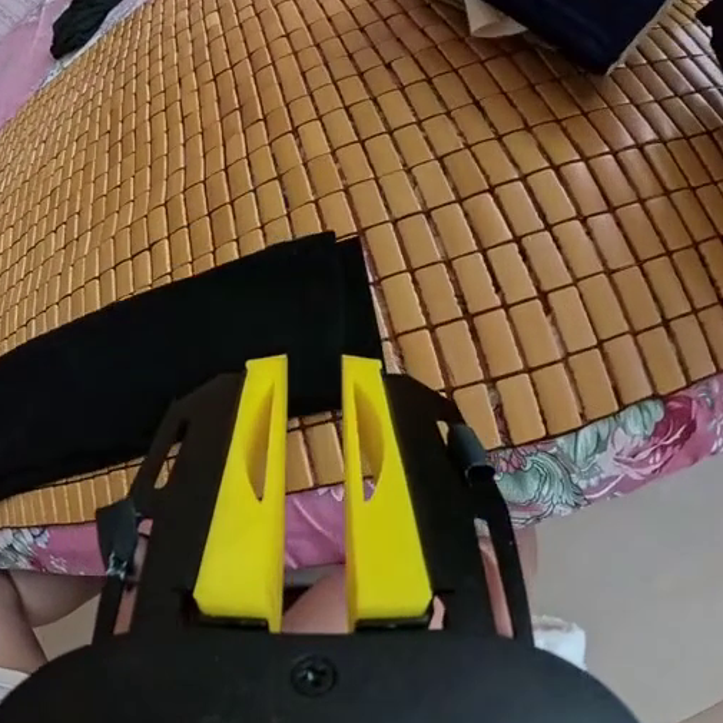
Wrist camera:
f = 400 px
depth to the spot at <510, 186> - 23.5 cm
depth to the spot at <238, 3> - 36.4 cm
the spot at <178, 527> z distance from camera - 6.5 cm
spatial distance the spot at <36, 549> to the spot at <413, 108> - 55.8 cm
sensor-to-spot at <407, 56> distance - 27.6 cm
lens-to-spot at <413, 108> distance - 26.6 cm
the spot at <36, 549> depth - 31.6 cm
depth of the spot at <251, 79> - 32.4 cm
